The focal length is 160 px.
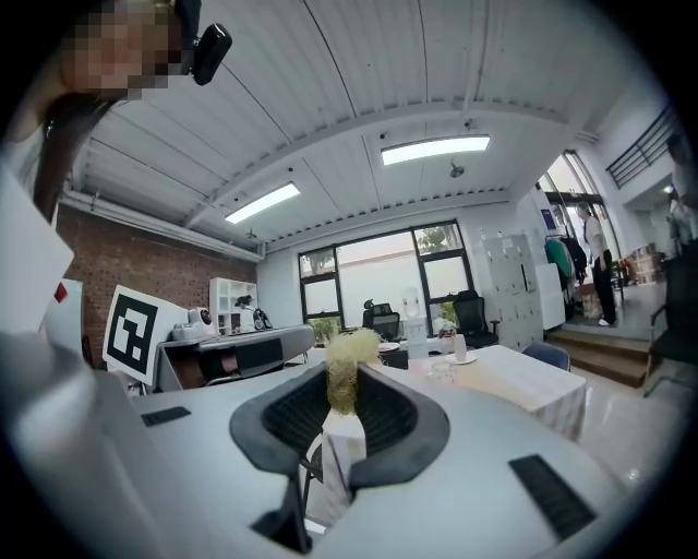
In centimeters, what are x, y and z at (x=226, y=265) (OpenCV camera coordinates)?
(-238.7, -33.9, 290.7)

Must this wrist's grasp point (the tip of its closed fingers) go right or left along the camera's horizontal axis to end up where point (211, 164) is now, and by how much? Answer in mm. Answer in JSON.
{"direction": "left", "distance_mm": 1518}

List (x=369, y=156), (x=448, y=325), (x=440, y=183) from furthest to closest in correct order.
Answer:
(x=448, y=325) → (x=440, y=183) → (x=369, y=156)

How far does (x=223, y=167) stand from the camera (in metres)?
1.435

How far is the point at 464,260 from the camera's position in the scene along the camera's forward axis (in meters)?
2.684

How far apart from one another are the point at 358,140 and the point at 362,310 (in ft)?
8.934

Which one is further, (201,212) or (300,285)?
(300,285)

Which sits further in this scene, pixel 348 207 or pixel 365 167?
pixel 348 207

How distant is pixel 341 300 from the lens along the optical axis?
3326 millimetres

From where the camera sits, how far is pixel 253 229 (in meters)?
2.928

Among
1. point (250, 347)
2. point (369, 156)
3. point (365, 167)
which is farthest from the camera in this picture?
point (365, 167)

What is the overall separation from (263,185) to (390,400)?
2.530 m

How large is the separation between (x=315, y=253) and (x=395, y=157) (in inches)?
102.20

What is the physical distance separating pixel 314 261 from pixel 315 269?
0.178 meters

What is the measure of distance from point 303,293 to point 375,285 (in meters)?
1.567

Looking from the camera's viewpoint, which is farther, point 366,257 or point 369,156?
point 366,257

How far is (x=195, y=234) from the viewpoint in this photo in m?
2.070

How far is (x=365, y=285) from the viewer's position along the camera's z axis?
3225mm

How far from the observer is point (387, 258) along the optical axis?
315.8 cm

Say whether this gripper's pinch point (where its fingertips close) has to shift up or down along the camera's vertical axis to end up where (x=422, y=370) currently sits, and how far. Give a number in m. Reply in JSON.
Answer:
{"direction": "down", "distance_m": 0.351}

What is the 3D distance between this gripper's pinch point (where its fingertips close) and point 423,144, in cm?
186.1

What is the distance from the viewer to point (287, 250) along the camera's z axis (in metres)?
3.500

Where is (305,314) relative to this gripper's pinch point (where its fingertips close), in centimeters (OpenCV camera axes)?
(-84.1, 66.0, 342.5)

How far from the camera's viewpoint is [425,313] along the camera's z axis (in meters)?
2.826

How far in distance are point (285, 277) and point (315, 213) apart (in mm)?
1503

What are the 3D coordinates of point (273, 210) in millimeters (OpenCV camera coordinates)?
(-1186, -1205, 2488)

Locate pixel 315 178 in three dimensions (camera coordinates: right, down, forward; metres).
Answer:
(-0.386, -1.398, 1.981)
